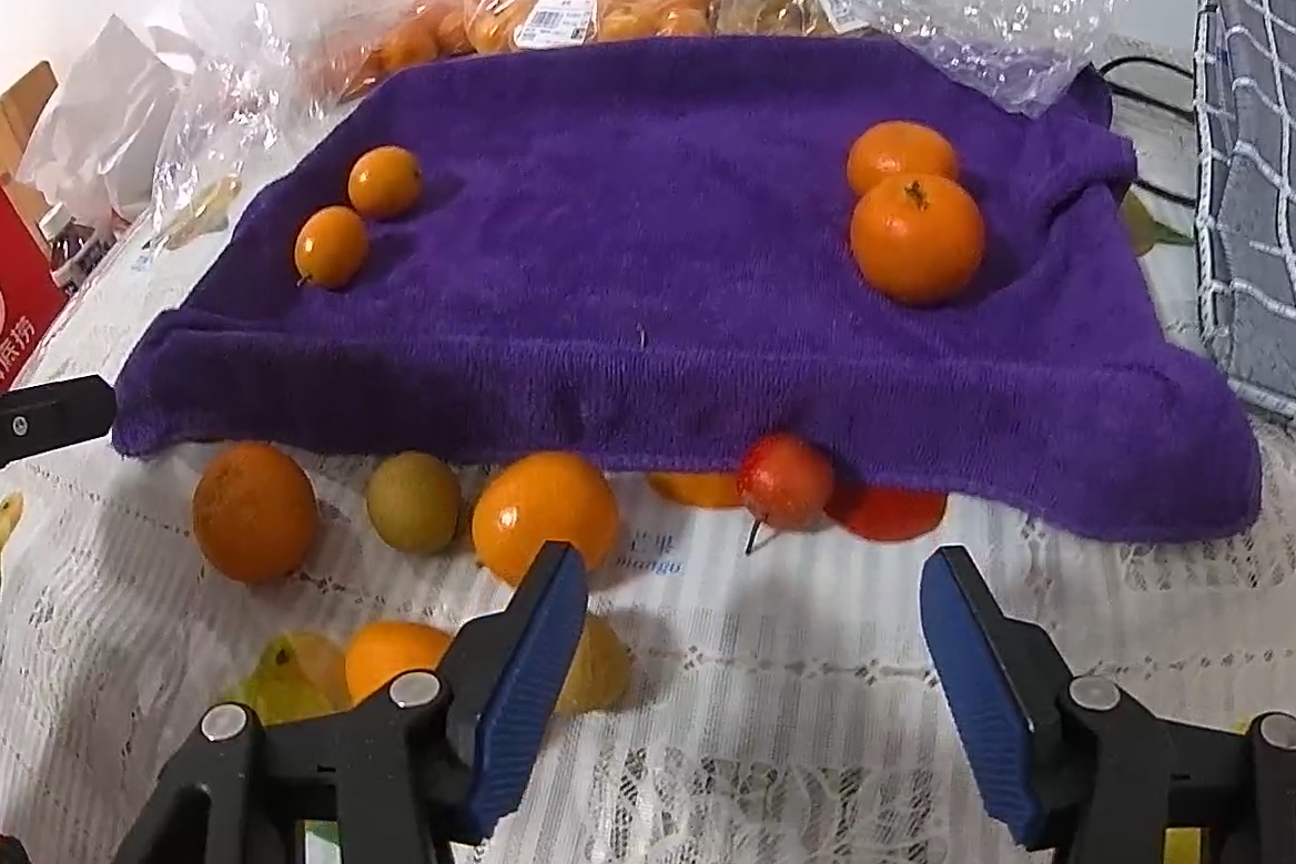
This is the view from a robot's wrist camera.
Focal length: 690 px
After rotating the image 180 degrees, does the small red fruit at pixel [785, 477] appear to the left of the orange fruit at pixel [254, 517]?
Answer:
Yes
Measuring how far the orange fruit at pixel [254, 517] is from the big orange at pixel [545, 497], with the tape's end hooked on the orange fruit at pixel [254, 517], which way does the tape run across the photo: right or left?
Answer:
Right
If you rotated the image a half turn, which side of the small red fruit at pixel [785, 477] would the big orange at pixel [545, 497] be on, right or left?
Answer:
Right
